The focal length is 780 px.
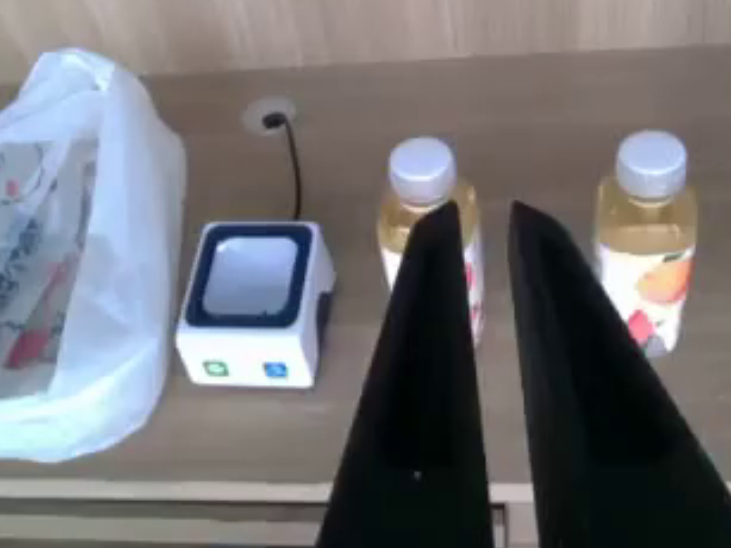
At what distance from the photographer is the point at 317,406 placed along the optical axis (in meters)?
0.58

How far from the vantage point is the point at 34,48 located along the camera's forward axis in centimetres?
79.6

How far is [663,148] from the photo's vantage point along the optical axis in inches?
17.81

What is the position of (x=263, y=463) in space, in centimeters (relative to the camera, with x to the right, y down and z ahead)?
(-7.2, 13.4, 55.1)

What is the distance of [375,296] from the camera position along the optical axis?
2.090 ft

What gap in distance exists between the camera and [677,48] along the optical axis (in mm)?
756

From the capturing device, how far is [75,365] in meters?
0.52

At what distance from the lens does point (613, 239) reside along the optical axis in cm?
48.6

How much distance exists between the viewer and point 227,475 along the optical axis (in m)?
0.55

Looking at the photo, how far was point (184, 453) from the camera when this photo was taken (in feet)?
1.83
